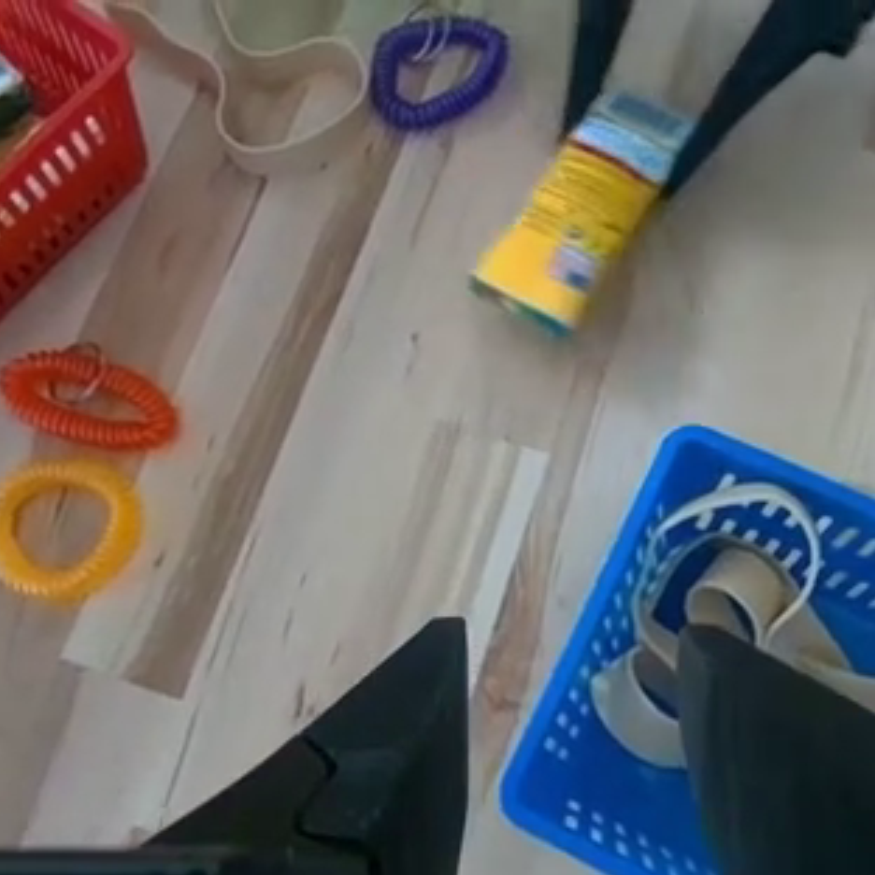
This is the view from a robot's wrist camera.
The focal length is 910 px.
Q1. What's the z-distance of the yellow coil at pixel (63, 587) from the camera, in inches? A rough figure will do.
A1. approx. 12 in

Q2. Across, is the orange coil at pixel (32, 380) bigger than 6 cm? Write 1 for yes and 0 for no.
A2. 0

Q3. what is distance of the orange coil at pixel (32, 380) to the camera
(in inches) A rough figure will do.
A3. approx. 12 in

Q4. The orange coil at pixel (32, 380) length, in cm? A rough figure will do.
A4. approx. 6 cm

